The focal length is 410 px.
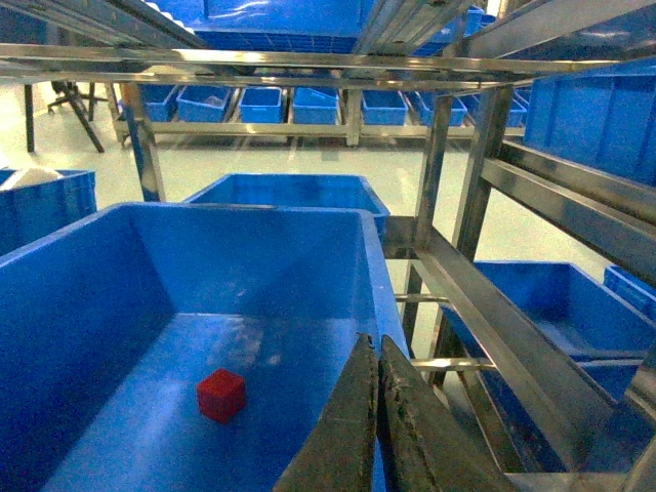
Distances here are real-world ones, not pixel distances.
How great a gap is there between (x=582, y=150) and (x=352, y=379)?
86.8 cm

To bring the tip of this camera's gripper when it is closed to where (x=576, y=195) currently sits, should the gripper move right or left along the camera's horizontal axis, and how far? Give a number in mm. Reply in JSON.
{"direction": "right", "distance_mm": 329}

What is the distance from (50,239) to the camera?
42.3 cm

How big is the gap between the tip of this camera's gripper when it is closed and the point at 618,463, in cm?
37.5

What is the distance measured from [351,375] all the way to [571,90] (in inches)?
36.63

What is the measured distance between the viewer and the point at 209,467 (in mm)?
371

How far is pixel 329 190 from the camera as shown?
972 mm

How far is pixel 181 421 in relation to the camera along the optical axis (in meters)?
0.42

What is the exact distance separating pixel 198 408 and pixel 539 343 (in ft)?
1.34

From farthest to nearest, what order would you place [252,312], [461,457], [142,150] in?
[142,150]
[252,312]
[461,457]

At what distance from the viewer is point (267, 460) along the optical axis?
0.38 meters

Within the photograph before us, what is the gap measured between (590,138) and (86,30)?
2.606 feet

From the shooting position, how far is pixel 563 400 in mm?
456

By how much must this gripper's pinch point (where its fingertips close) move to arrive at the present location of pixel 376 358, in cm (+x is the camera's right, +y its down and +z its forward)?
(0.0, 0.1, -0.3)

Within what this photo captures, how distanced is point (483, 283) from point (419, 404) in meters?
0.66

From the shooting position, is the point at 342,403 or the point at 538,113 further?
the point at 538,113

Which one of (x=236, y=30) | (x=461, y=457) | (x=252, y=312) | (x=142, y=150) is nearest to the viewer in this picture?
(x=461, y=457)

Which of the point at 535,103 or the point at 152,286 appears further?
the point at 535,103

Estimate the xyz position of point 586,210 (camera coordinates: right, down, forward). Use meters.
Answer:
(0.327, -0.062, 0.542)

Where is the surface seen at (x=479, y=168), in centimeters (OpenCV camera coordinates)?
(30.4, -19.3, 89.0)

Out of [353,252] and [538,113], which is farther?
[538,113]

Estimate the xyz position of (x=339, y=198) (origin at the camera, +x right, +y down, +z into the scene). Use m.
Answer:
(0.003, -0.140, 0.974)

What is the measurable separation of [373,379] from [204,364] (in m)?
0.47

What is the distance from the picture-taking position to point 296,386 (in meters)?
0.47

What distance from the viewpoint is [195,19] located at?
51.5 cm

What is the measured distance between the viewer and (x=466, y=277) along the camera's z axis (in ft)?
2.50

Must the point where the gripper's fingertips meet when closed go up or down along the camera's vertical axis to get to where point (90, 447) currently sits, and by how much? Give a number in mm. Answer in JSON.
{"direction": "down", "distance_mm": 156}
